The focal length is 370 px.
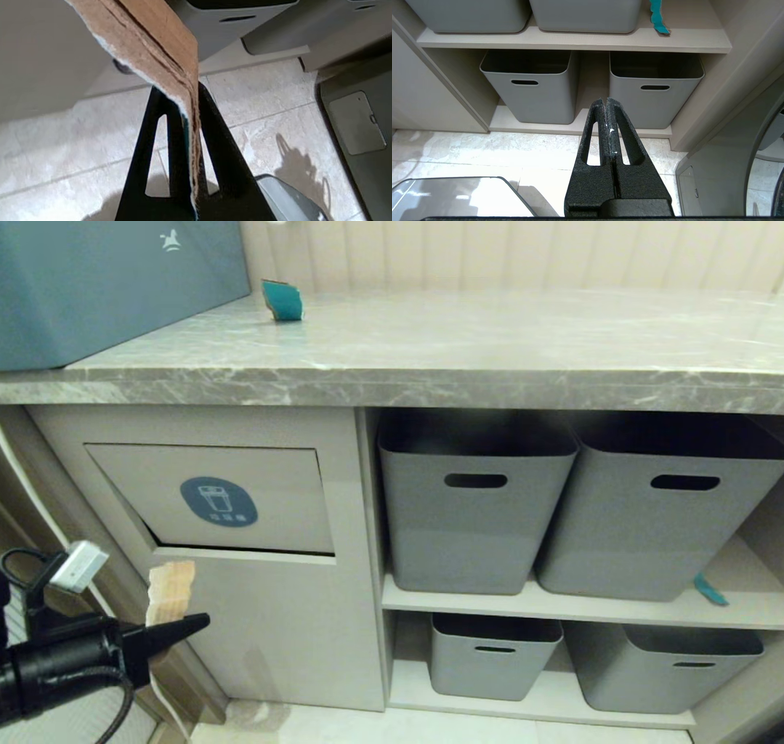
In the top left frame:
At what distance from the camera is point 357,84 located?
3.435 feet

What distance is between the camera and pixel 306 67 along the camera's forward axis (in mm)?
1172

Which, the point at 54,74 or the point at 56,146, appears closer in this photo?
the point at 54,74

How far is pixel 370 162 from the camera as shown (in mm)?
1075

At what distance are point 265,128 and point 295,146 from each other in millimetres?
107

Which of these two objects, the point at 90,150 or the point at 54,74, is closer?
the point at 54,74

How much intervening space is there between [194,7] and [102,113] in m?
0.35

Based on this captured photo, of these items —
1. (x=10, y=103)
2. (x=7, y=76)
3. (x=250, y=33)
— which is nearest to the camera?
(x=7, y=76)

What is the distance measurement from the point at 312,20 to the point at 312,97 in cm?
34.9

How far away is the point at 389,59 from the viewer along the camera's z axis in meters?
0.98

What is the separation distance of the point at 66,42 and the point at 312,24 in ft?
2.06

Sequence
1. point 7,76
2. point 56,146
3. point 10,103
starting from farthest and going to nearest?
point 56,146 > point 10,103 > point 7,76

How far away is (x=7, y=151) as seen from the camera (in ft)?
2.17

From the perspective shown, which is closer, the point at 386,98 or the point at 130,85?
the point at 130,85

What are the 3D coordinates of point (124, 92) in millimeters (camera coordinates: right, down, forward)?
(-168, -42, 830)

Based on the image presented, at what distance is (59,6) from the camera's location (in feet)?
1.10

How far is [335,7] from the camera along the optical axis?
799mm

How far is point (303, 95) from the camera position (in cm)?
113.4

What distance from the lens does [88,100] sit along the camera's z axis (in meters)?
0.78

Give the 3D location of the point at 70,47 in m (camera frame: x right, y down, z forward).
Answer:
(-0.156, -0.078, 0.438)

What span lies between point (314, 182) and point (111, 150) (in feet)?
1.92

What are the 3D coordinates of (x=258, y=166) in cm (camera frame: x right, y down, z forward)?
(15.2, 14.2, 97.6)

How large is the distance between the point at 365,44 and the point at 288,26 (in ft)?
0.89
